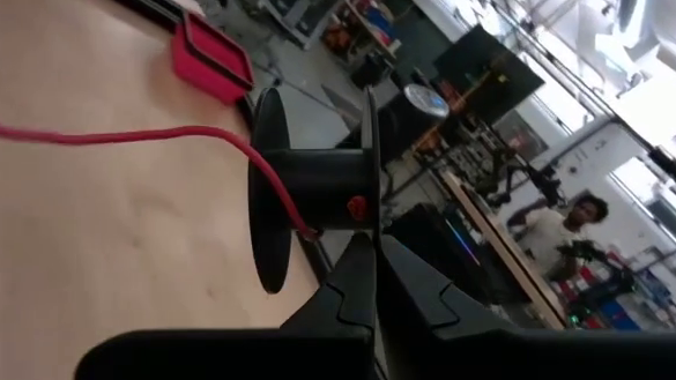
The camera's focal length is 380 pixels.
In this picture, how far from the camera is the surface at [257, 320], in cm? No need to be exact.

Approximately 34 cm.

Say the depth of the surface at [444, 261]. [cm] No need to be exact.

The depth is 194 cm.

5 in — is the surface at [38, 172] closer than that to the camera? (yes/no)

no

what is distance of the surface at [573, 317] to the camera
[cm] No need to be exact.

Roughly 222 cm from the viewpoint.

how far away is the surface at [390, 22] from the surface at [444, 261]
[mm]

roughly 3895 mm

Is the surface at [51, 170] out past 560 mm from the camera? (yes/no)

no

